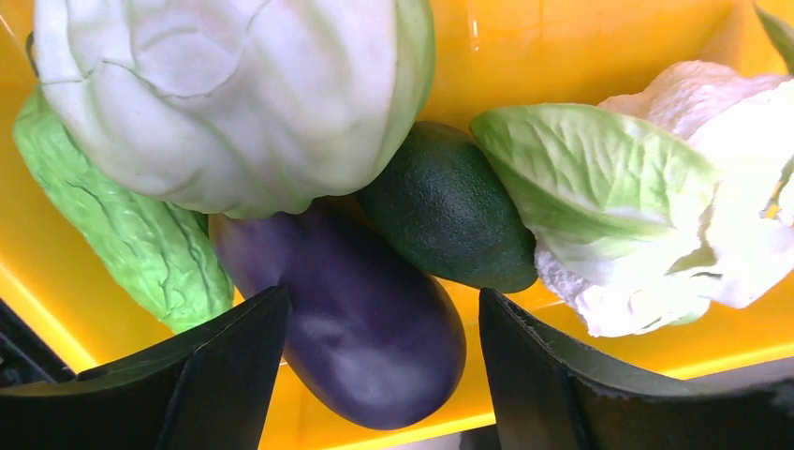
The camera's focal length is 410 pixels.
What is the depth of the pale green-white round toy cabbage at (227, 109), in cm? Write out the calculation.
Real size ≈ 8.4 cm
Edges: (53, 109), (419, 109)
Size in the image = 419 - 53 = 366 px
Distance from the camera = focal length * real size / size in the image = 410 * 8.4 / 366 = 9.4 cm
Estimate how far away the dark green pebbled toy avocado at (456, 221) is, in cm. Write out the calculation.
Real size ≈ 4.6 cm
Edges: (415, 264), (498, 179)
Size in the image = sqrt((498 - 415)^2 + (264 - 179)^2) = 119 px
Distance from the camera = focal length * real size / size in the image = 410 * 4.6 / 119 = 15.8 cm
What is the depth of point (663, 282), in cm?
14.3
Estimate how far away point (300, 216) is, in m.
0.149
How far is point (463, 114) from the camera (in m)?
0.184
